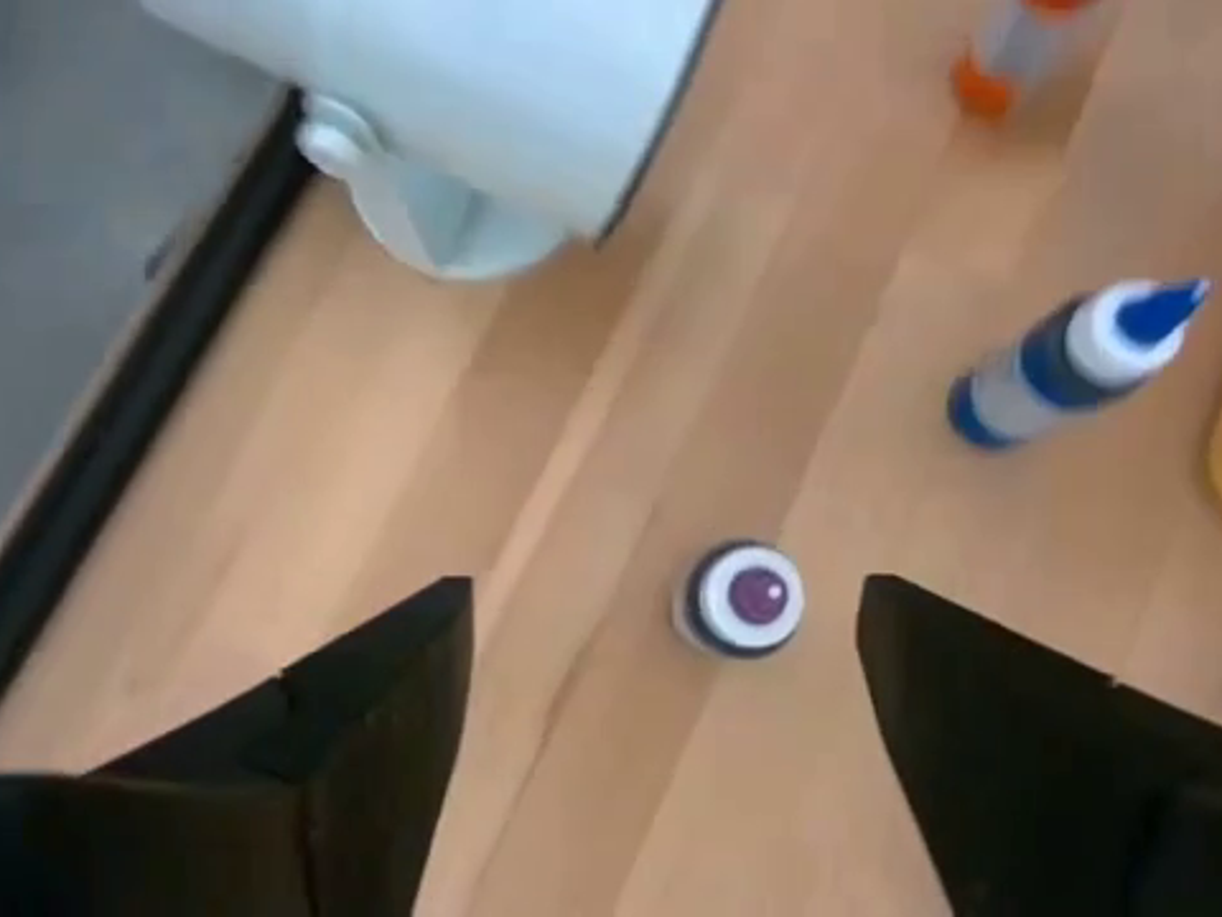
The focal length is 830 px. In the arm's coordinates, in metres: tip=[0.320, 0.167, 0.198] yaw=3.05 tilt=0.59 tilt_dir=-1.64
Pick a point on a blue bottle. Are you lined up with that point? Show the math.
Blue bottle: at (1065, 373)
Spot straight below the gripper: (638, 649)
Gap right in the image: about 0.132 m
Gap up in the image: about 0.082 m
Image right, in the arm's axes = (cos(yaw), sin(yaw)) = (cos(3.05), sin(3.05)) = (-0.996, 0.091)
Image up, in the arm's axes = (-sin(yaw), cos(yaw)) = (-0.091, -0.996)
Move = gap right * image right + gap up * image up = 0.132 * (-0.996, 0.091) + 0.082 * (-0.091, -0.996) = (-0.139, -0.070) m
New position = tip + move = (0.320, 0.167) + (-0.139, -0.070) = (0.181, 0.097) m
Length of the move = sqrt((-0.139)^2 + (-0.070)^2) = 0.156 m
Lined up (within 0.02 m)? 0.156 >= 0.02, so no
